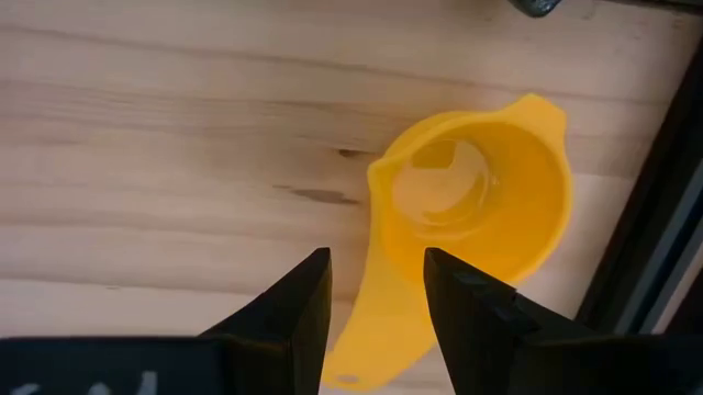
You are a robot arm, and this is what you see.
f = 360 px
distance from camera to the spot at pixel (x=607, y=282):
0.173 meters.
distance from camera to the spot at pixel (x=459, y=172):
0.147 meters.
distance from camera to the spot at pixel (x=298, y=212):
0.150 meters.
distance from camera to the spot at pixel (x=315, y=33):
0.126 meters.
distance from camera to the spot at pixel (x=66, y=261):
0.150 meters.
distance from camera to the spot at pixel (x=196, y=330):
0.168 meters.
